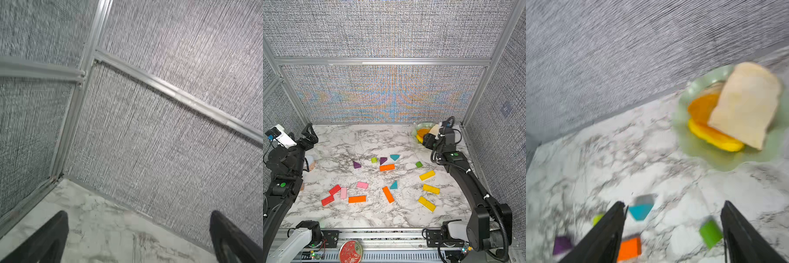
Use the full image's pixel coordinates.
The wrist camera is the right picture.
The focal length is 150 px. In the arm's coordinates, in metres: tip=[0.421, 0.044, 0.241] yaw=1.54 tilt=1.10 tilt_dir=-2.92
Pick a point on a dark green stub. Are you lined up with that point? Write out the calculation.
Dark green stub: pixel (710, 233)
Spot straight below the gripper: (729, 226)
Offset right in the image ≈ -0.033 m
Offset up in the image ≈ -0.011 m
Image right, in the arm's axes = (cos(yaw), sin(yaw)) = (cos(1.54), sin(1.54)) = (0.031, 1.000)
Image up, in the arm's axes = (-sin(yaw), cos(yaw)) = (-1.000, 0.031)
Move = offset right · image right + offset up · image up = -0.033 · (0.031, 1.000) + (-0.011) · (-1.000, 0.031) = (0.010, -0.033) m
Target = tip + move = (0.421, 0.044) + (0.010, -0.033) = (0.431, 0.011) m
Length of the move = √(0.010² + (-0.033)²) = 0.034 m
Lined up (within 0.02 m)? 0.034 ≥ 0.02, so no
